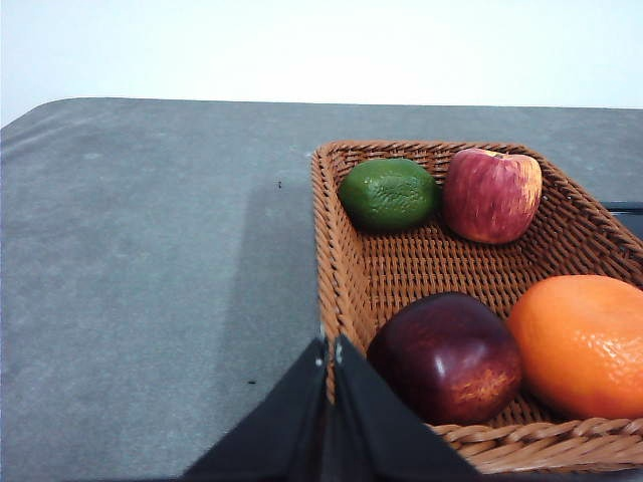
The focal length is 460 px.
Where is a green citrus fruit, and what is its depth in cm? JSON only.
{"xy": [389, 193], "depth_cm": 34.5}
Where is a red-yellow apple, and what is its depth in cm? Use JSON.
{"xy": [492, 195], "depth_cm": 32.8}
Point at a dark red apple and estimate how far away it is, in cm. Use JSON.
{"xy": [447, 355], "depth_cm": 19.1}
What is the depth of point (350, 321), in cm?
21.3
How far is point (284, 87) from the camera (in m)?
0.705
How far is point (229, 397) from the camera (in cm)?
25.1
